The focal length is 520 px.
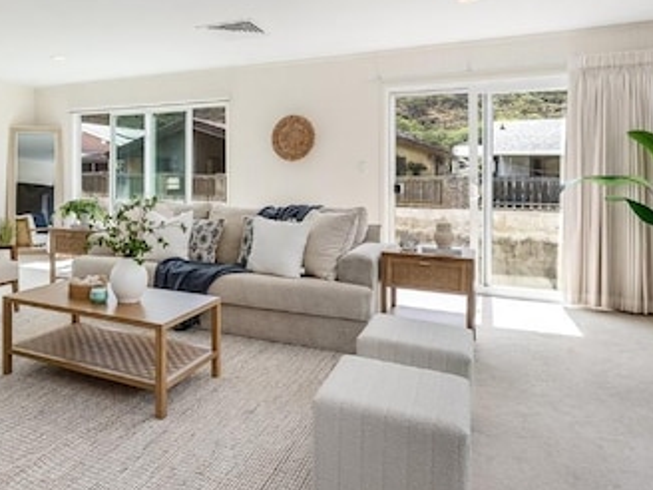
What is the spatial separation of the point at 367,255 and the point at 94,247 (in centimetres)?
260

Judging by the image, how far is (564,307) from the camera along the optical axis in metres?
5.25

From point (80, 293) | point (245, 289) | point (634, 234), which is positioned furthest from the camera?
point (634, 234)

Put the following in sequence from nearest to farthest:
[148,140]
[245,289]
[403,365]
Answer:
[403,365] → [245,289] → [148,140]

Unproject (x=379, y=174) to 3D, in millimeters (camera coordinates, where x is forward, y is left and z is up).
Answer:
(5545, -483, 761)

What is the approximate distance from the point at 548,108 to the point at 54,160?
6.04 m

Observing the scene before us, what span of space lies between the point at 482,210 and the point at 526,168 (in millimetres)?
548

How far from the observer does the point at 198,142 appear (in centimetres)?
628

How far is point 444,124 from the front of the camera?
5477 millimetres

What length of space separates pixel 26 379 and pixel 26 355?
0.14 metres

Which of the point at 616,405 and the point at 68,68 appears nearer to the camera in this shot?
the point at 616,405

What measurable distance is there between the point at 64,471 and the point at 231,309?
77.3 inches

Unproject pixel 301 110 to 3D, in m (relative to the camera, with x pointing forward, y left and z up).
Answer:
(5.68, 0.31, 1.51)

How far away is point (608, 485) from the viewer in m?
2.48

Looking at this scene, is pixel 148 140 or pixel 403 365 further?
pixel 148 140

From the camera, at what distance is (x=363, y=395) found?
6.52 ft

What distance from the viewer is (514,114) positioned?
5349 mm

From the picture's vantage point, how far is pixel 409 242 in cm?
454

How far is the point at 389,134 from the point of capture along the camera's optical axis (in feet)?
18.1

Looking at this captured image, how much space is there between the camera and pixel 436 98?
5.45m

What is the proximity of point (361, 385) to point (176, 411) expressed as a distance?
111 cm

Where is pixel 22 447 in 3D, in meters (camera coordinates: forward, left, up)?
(2.17, 1.34, -0.89)

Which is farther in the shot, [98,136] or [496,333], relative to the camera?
[98,136]
